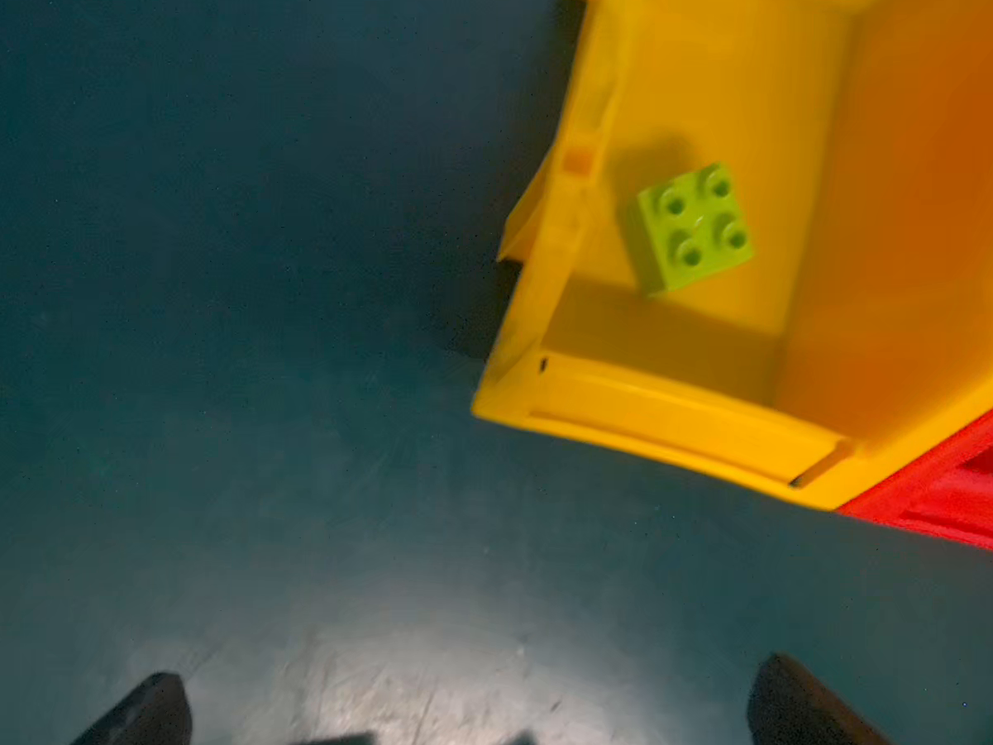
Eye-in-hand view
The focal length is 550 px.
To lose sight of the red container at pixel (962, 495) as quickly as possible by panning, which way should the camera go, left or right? left
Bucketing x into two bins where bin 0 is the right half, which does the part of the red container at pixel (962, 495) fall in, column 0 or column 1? column 0
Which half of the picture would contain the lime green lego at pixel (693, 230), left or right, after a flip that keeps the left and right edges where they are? right
